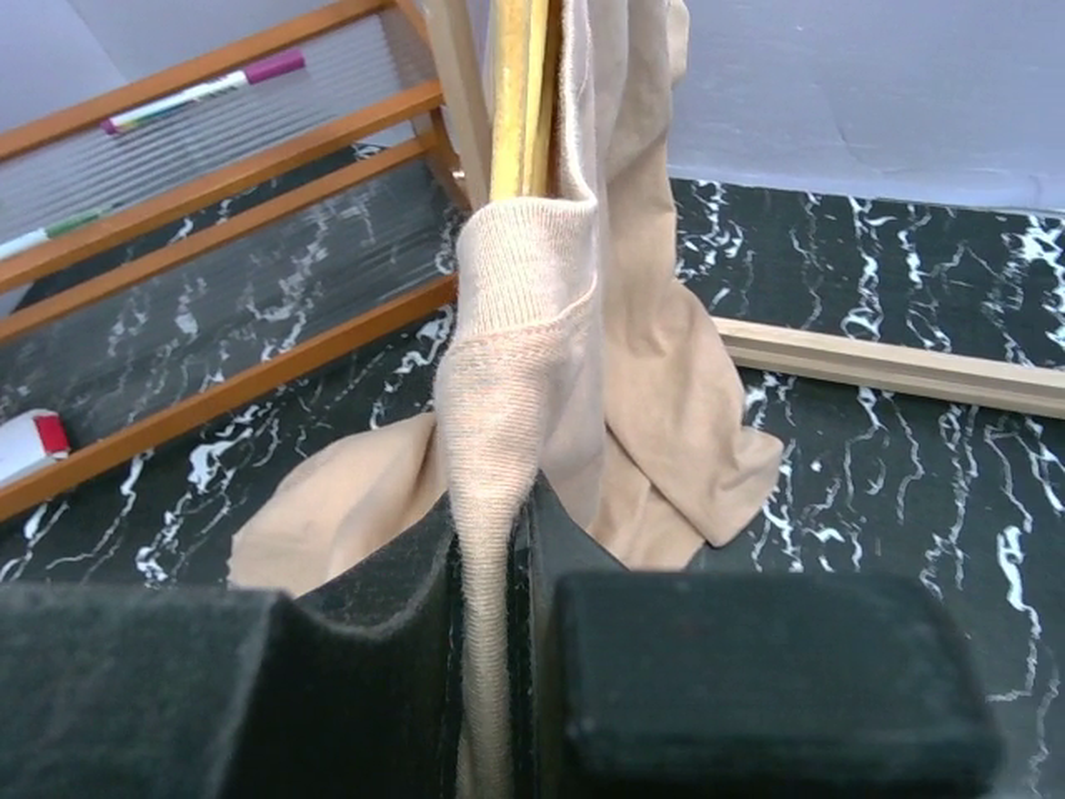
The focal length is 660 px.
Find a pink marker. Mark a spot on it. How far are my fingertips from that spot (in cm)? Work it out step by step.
Where the fingertips would meet: at (498, 479), depth ≈ 14.9 cm
Pink marker: at (287, 62), depth ≈ 45.1 cm
Ahead = object depth − fingertip depth = 45.1 − 14.9 = 30.2 cm
Right of the fingertips ≈ -16.3 cm
Down from the fingertips ≈ -25.5 cm
Distance = √(ahead² + right² + down²) = √(30.2² + (-16.3)² + (-25.5)²) = 42.8 cm
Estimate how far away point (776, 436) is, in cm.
45.6
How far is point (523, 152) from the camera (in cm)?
14.3
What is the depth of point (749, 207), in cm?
55.9
